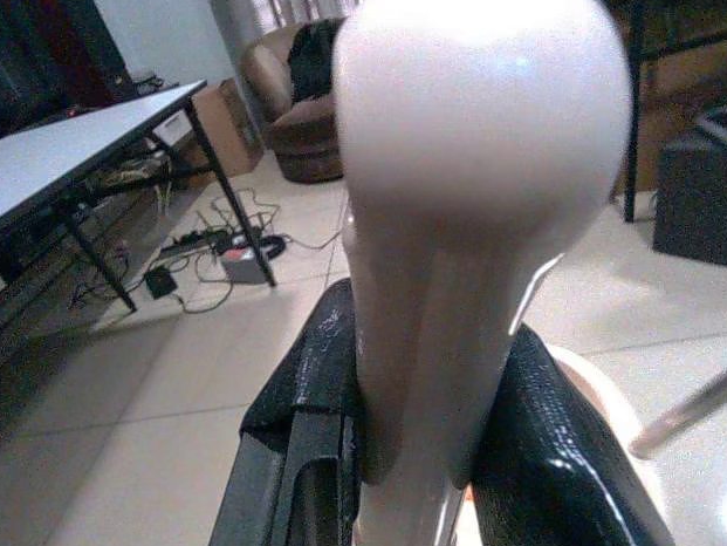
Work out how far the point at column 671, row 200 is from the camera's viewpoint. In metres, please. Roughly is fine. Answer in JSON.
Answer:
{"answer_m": 1.03}
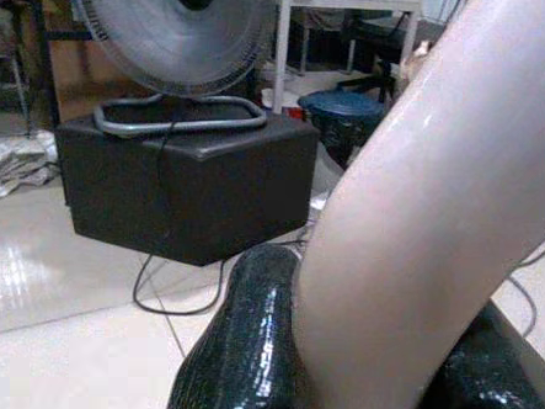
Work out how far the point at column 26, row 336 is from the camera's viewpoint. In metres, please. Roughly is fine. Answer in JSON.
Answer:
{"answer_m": 0.93}
